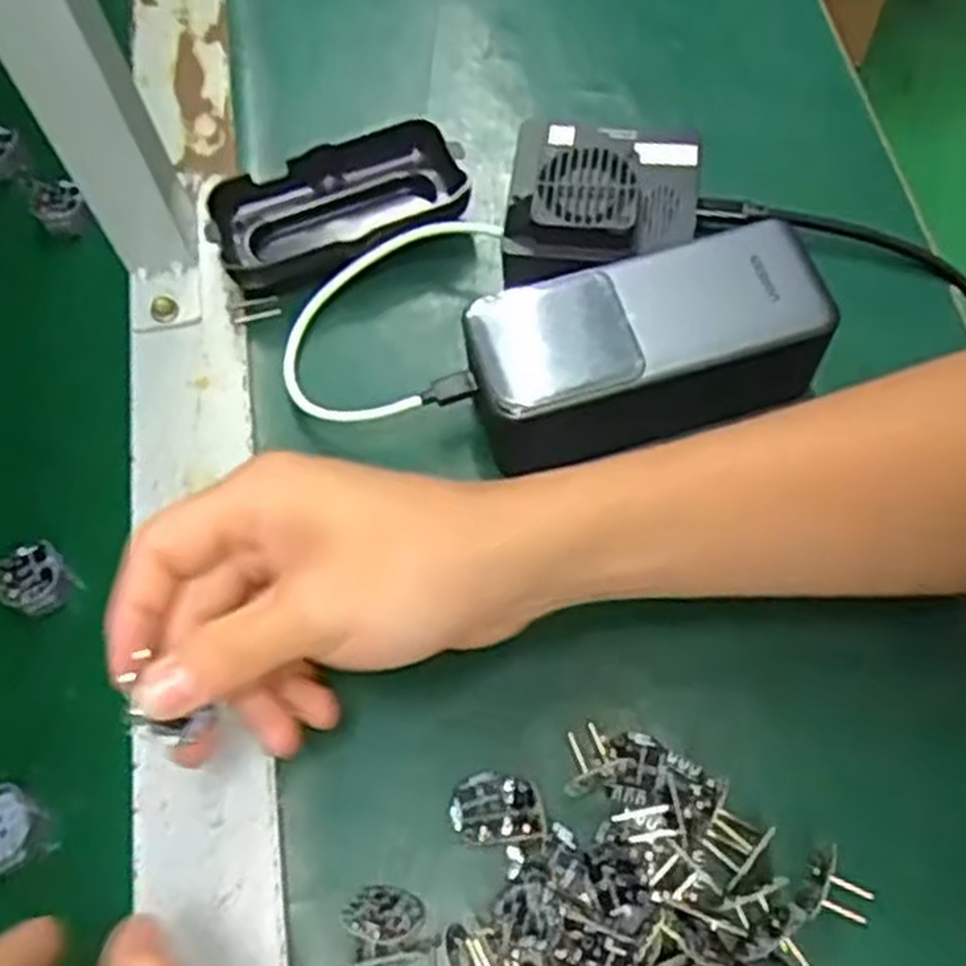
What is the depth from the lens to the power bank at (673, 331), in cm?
37.0
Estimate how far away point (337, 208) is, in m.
0.413
